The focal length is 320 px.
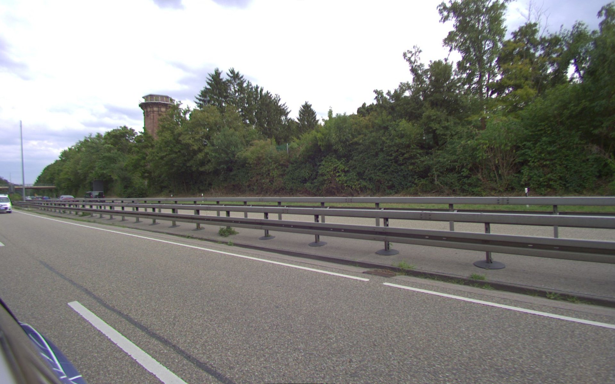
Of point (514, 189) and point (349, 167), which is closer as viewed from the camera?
point (514, 189)

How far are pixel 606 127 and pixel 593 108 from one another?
1477 mm

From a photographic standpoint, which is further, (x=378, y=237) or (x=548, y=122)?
(x=548, y=122)

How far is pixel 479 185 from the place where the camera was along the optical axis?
21.2 meters

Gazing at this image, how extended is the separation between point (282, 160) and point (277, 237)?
25.8 metres

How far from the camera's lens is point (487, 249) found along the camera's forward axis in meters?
5.43

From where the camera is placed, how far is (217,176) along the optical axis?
44408mm

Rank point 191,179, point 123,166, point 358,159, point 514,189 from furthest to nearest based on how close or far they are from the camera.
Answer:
point 123,166 > point 191,179 > point 358,159 > point 514,189

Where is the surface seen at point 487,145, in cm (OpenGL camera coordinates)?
(1209, 293, -2095)

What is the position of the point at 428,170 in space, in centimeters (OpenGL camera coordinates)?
(962, 153, -2437)

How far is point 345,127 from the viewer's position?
2880 centimetres

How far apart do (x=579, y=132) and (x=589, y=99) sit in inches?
68.6

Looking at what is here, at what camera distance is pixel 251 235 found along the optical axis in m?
10.2

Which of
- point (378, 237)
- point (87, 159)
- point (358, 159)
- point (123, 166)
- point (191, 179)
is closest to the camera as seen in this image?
point (378, 237)

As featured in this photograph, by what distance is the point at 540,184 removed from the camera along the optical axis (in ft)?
62.1

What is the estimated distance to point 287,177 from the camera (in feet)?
109

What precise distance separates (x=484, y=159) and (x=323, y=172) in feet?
43.4

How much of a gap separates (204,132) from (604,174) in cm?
3866

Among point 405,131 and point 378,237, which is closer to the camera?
point 378,237

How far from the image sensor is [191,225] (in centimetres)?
1354

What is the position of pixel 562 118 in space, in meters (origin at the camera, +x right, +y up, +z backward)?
(14.77, 4.03, -18.17)

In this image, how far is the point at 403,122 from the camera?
2484cm

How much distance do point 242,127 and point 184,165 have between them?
979 centimetres
